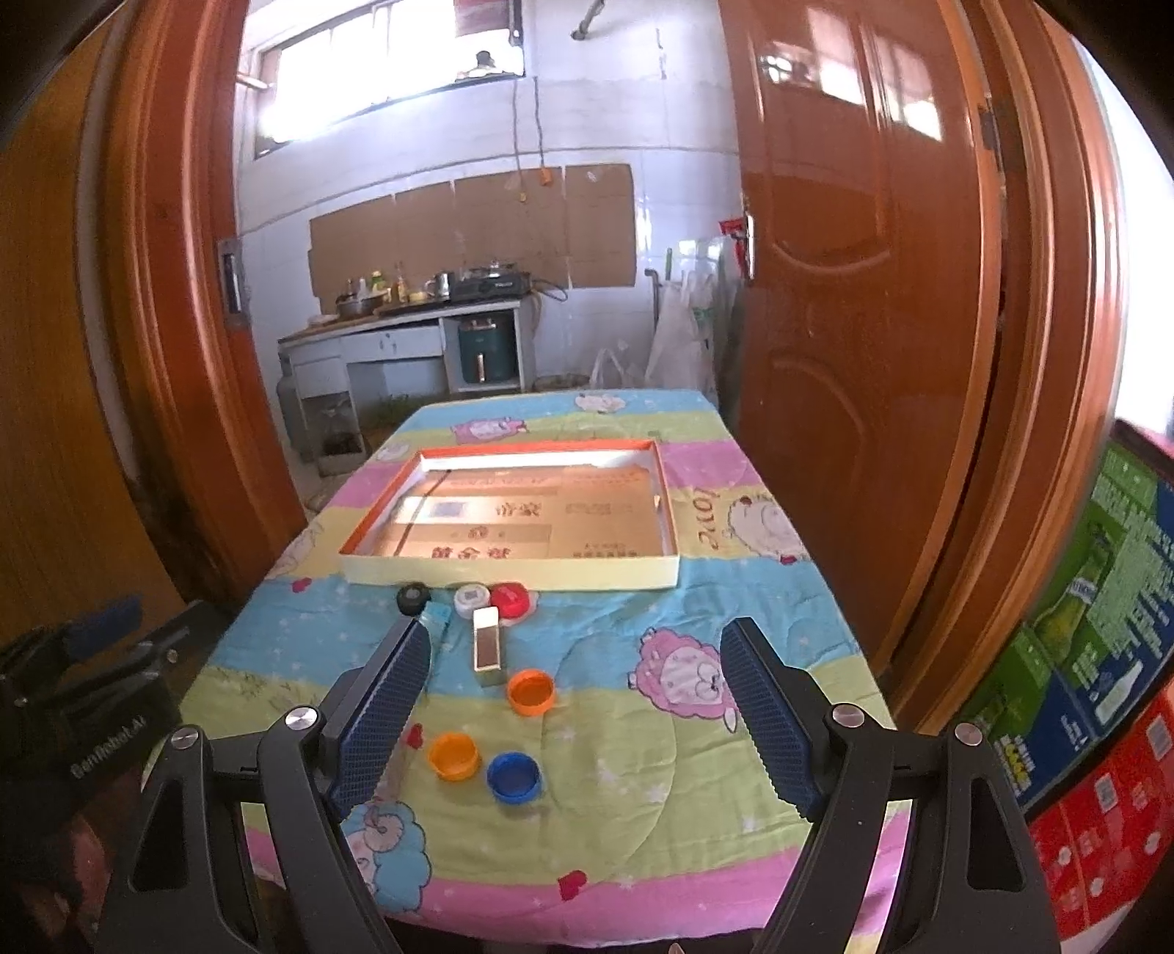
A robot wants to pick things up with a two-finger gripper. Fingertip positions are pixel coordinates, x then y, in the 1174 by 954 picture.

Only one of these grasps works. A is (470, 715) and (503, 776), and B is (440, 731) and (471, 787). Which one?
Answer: B

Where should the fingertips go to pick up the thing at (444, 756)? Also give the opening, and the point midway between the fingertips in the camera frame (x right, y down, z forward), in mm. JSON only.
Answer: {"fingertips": [[418, 776], [491, 739]], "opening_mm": 52, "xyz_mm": [-74, 153, 233]}

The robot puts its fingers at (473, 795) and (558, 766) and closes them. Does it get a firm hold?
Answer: Yes

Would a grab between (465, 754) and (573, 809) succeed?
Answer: No

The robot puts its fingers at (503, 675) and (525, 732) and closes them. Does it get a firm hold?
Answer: No

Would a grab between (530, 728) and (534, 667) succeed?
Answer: Yes

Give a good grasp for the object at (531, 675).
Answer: [[493, 704], [571, 688]]

